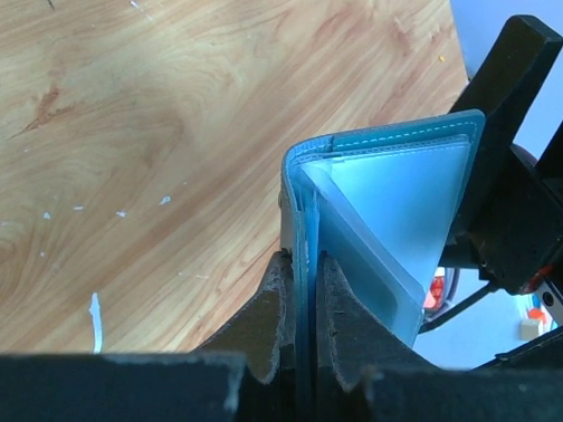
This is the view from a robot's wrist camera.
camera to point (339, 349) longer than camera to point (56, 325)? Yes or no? No.
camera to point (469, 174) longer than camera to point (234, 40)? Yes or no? No.
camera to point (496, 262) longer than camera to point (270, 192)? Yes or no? No.
